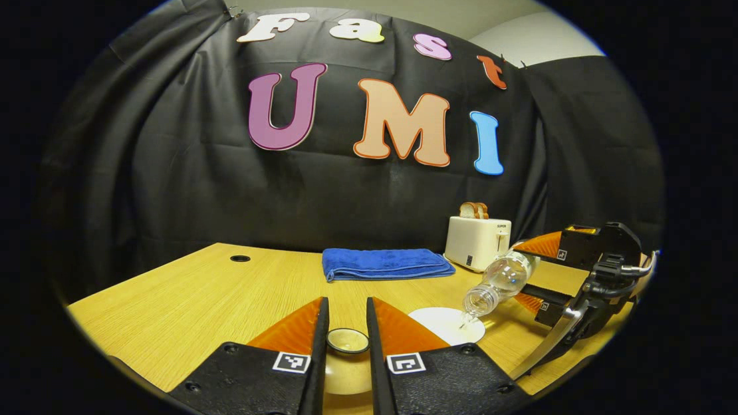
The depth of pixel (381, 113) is 61 centimetres.
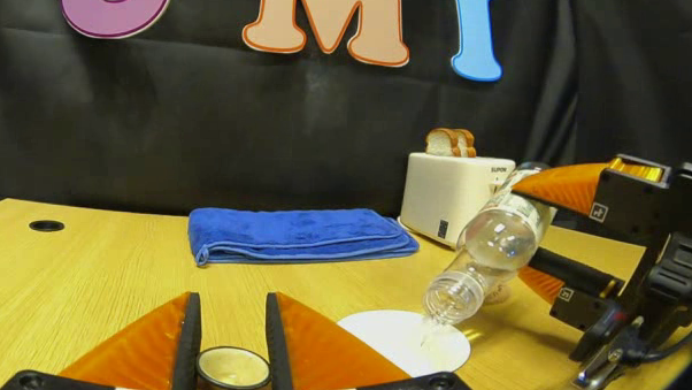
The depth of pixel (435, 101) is 73 centimetres.
